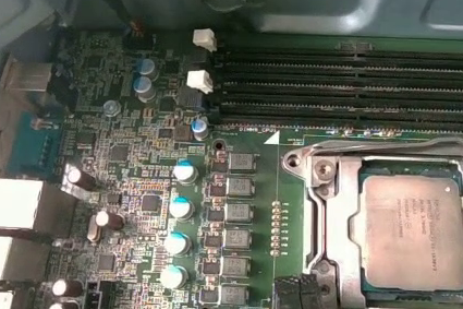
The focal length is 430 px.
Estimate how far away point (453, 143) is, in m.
0.185
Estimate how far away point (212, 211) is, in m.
0.176
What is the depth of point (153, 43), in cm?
20.5
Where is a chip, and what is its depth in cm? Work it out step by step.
Position in the image: (233, 265)
Edges: (220, 266), (250, 266)
Size in the image = 250 - 220 = 30 px
True size: about 1.1 cm
Depth = focal length * true size / size in the image = 430 * 1.1 / 30 = 15.8 cm
